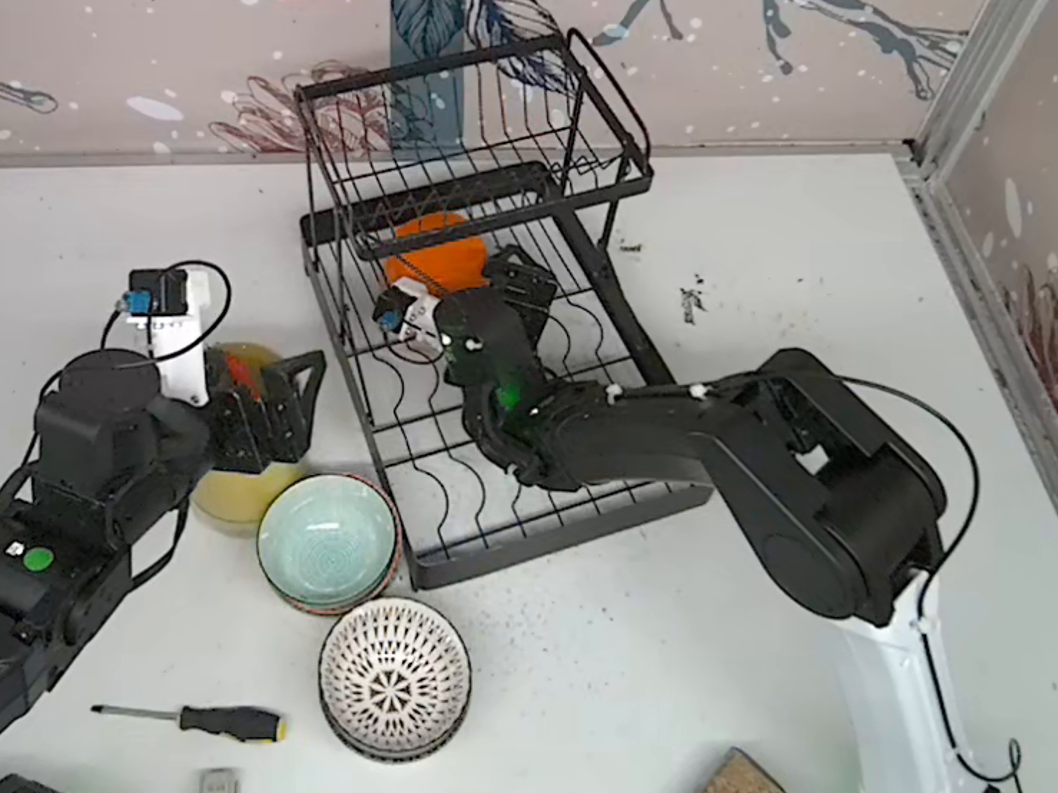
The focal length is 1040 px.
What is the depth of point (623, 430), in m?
0.678
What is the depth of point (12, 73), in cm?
119.5
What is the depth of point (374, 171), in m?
0.950
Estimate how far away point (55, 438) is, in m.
0.569
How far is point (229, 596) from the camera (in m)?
0.896
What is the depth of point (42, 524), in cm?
60.6
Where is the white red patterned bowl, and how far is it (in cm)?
(387, 666), 81.7 cm
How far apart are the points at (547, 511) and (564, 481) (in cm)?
16.3
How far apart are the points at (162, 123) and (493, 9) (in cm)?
41.3
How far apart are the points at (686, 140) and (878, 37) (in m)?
0.238
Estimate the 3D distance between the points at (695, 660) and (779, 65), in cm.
67.2
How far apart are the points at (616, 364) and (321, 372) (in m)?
0.388
